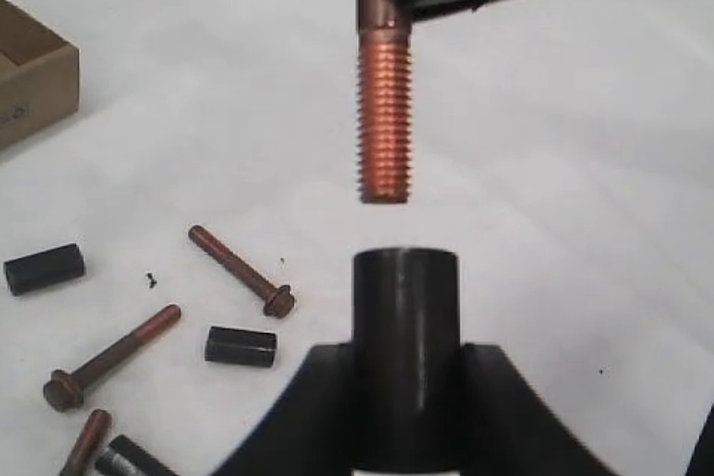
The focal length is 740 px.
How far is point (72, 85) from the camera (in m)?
0.42
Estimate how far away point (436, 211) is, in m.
0.49
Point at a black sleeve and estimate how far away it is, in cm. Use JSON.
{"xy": [408, 357], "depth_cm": 11.2}
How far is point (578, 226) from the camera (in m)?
0.52
